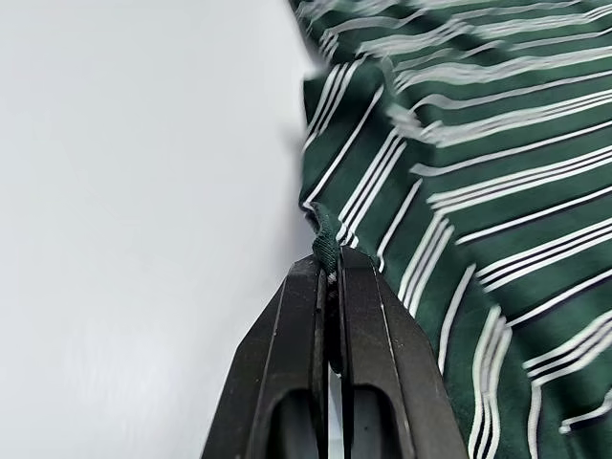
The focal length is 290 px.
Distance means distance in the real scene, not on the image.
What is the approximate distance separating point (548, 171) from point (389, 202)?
0.103 m

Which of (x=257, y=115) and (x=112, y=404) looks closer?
(x=112, y=404)

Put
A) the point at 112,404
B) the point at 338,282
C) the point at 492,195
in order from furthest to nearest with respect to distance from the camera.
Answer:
the point at 492,195
the point at 112,404
the point at 338,282

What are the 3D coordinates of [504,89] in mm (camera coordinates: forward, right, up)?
(194, 126, 105)

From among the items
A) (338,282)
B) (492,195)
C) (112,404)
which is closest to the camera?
(338,282)

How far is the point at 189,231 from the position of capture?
0.144 m

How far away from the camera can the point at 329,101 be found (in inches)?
6.20

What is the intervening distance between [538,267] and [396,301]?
0.404ft

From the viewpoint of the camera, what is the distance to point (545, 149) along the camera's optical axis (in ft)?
0.587

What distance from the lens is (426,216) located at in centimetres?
15.2

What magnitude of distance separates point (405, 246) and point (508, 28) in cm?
21.2

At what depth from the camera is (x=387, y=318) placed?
0.063m

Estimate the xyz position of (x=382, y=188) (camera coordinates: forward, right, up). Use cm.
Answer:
(15.4, 3.5, 3.0)

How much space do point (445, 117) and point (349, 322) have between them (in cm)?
16.5

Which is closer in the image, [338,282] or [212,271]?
[338,282]

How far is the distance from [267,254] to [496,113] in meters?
0.171

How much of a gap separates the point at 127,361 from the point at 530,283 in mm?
185

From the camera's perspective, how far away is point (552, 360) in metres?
0.127

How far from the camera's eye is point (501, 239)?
15.1 cm

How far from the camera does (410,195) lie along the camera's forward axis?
15.5cm

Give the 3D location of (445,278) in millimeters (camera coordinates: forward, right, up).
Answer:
(141, 63, -16)

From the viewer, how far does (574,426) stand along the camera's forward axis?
0.404 feet

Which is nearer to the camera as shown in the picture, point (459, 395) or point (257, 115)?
point (459, 395)
